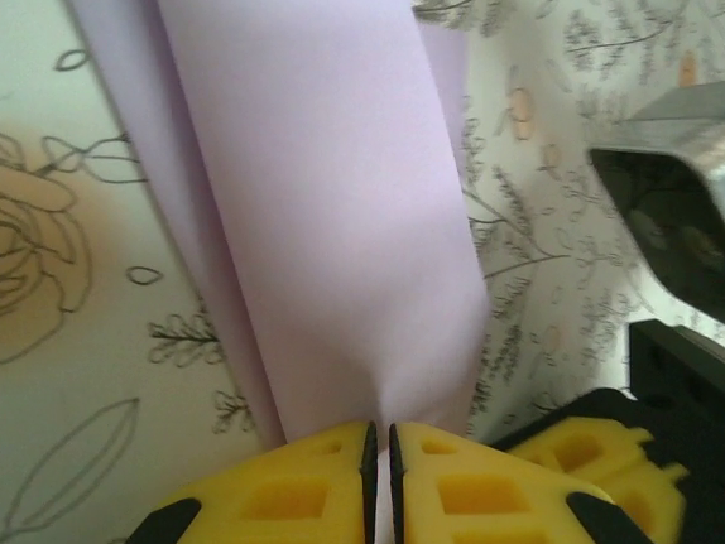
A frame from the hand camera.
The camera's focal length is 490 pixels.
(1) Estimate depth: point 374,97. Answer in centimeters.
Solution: 8.7cm
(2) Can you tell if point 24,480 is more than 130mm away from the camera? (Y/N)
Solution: N
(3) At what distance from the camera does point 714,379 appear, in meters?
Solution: 0.109m
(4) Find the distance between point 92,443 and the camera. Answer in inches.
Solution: 2.8in
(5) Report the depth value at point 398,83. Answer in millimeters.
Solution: 91mm
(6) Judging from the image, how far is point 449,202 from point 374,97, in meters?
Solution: 0.026m
